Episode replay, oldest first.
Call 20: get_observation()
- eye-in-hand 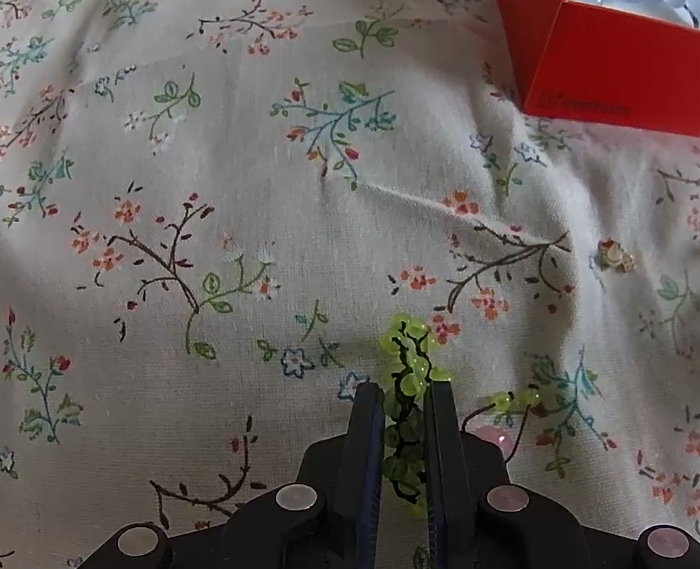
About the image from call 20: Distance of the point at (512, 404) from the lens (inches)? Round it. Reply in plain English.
The point at (512, 404) lies at roughly 6 inches from the camera.

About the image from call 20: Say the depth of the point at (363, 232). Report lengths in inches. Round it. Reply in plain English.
The point at (363, 232) lies at roughly 6 inches from the camera.

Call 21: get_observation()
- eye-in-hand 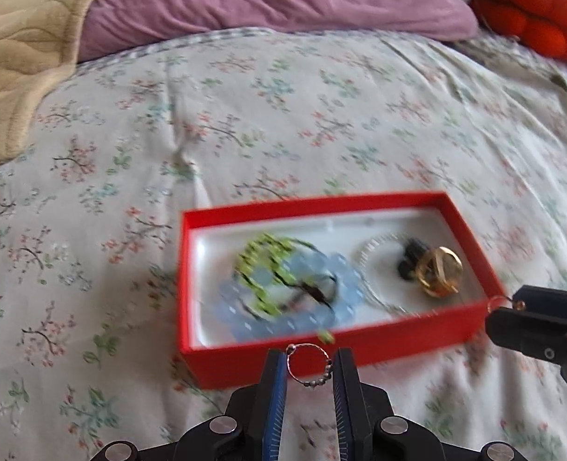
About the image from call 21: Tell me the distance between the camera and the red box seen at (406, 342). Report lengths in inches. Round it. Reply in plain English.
The distance from the camera to the red box seen at (406, 342) is 7 inches.

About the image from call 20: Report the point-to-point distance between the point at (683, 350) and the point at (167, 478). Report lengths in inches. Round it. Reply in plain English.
The point at (683, 350) and the point at (167, 478) sit about 7 inches from each other.

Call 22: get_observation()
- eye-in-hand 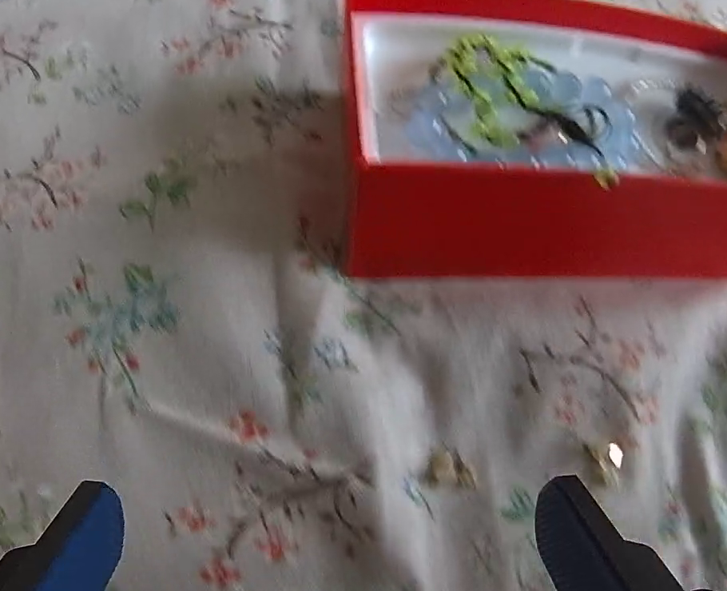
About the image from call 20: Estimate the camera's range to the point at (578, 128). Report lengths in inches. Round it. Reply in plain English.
The camera is separated from the point at (578, 128) by 7 inches.

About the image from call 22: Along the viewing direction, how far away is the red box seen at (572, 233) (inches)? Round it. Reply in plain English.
The red box seen at (572, 233) lies at roughly 7 inches from the camera.

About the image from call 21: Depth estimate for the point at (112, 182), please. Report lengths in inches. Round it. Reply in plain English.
Seen from the camera, the point at (112, 182) lies at a depth of 12 inches.

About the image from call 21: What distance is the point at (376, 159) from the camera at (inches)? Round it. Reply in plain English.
The depth at the point at (376, 159) is 13 inches.

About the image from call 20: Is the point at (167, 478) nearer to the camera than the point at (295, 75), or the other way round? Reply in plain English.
Between the point at (295, 75) and the point at (167, 478), the one closer to the camera is the point at (167, 478).

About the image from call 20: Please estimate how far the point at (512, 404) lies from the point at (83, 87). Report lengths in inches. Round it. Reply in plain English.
In the real scene, the point at (512, 404) and the point at (83, 87) are separated by 9 inches, point to point.

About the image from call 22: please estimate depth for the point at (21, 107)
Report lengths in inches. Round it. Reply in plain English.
Relative to the camera, the point at (21, 107) sits at a depth of 9 inches.

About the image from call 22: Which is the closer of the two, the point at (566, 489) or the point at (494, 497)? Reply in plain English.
The nearer to the camera, of the point at (566, 489) and the point at (494, 497), is the point at (566, 489).

